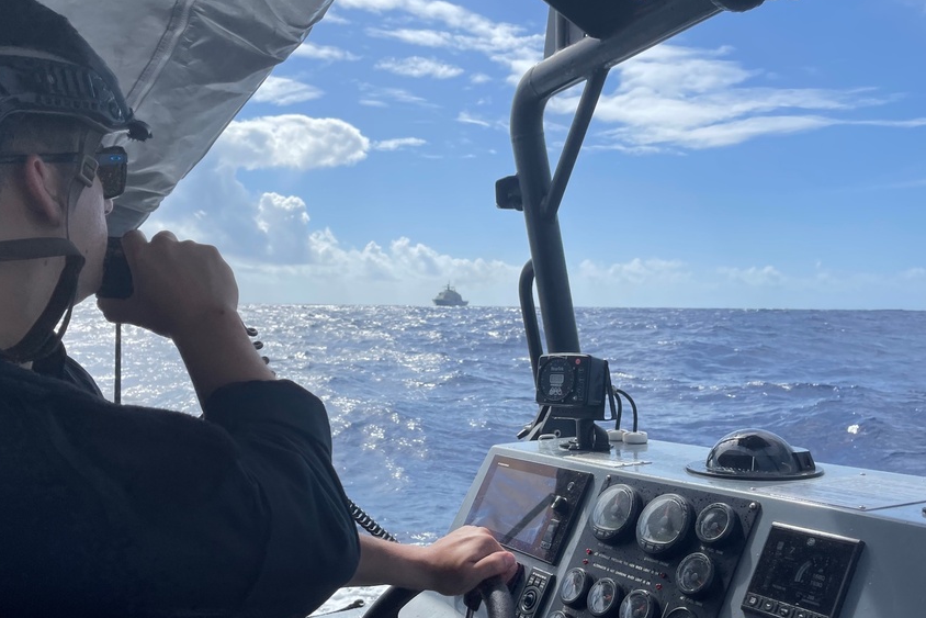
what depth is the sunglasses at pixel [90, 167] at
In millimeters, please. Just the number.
1162
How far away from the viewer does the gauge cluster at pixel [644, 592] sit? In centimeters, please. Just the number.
152.5
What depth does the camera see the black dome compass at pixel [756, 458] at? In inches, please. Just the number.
62.7
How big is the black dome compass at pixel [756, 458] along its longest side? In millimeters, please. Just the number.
172
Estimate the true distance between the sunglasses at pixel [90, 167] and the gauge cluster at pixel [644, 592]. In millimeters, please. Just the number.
833
